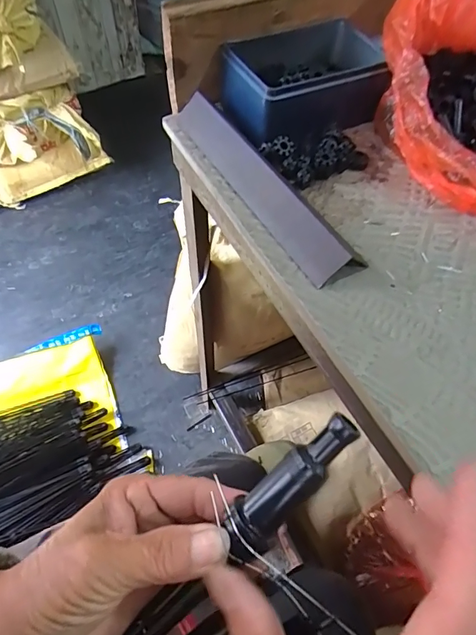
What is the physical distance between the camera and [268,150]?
0.399 m

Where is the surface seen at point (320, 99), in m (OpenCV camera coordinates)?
(0.075, -0.199, 0.395)

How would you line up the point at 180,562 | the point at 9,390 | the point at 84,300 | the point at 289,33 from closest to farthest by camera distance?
the point at 180,562
the point at 289,33
the point at 9,390
the point at 84,300

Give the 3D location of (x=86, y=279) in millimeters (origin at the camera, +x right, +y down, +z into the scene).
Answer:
(-481, -120, 1374)

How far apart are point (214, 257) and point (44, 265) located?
968 millimetres

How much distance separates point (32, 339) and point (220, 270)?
0.818 metres

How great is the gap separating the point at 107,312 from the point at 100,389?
9.55 inches

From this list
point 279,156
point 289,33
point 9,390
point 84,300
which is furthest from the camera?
point 84,300

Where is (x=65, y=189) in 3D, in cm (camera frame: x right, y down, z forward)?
(-65.0, -48.3, 162.8)

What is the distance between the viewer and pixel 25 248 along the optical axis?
1458 millimetres

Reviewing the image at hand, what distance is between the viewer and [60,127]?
1416 millimetres

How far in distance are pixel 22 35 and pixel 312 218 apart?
1386 mm

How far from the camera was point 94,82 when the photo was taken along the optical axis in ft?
6.760

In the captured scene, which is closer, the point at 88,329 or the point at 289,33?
the point at 289,33

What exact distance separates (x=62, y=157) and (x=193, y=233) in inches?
46.15

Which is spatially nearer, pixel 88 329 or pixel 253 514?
pixel 253 514

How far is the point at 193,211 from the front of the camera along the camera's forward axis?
0.536m

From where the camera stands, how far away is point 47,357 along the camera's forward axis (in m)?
1.145

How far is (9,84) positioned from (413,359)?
58.37 inches

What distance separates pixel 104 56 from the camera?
195.5cm

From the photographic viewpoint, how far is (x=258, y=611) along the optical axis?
0.506 feet

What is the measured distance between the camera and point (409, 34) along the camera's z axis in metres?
0.396

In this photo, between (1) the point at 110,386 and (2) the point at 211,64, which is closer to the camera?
(2) the point at 211,64
